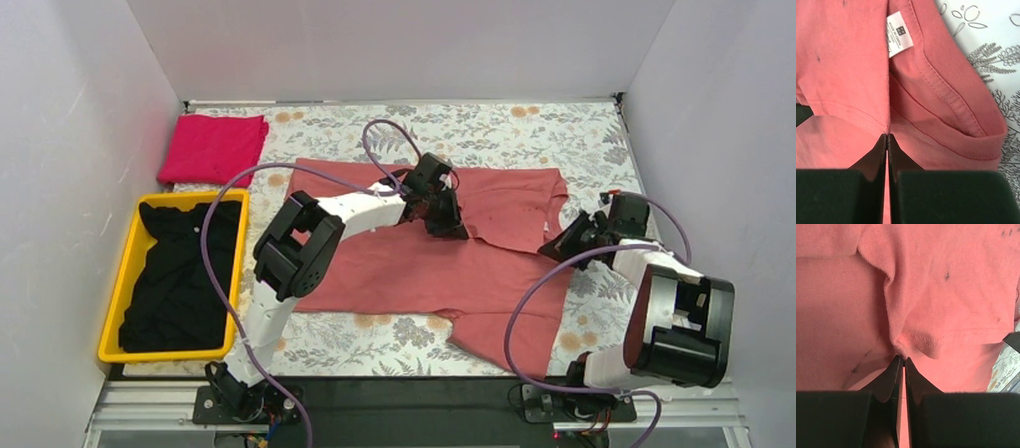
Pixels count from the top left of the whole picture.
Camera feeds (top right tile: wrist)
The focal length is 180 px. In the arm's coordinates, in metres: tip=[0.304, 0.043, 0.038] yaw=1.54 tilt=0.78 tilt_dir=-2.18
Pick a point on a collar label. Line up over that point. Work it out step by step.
Collar label: at (900, 33)
Spot straight below the gripper: (905, 125)
Error right in the picture ≈ -0.003 m
Error up in the picture ≈ 0.076 m
Picture right, in the arm's axes = (cos(yaw), sin(yaw)) = (cos(1.54), sin(1.54)) = (0.031, 1.000)
Picture up, in the arm's axes = (-sin(yaw), cos(yaw)) = (-1.000, 0.031)
Move = error right * picture right + error up * picture up = -0.003 * (0.031, 1.000) + 0.076 * (-1.000, 0.031) = (-0.076, -0.001) m
Target = tip + move = (0.304, 0.043) + (-0.076, -0.001) = (0.228, 0.042) m
Distance to move = sqrt((-0.076)^2 + (-0.001)^2) = 0.076 m
Lined up to begin with (within 0.02 m)? 0.076 >= 0.02, so no
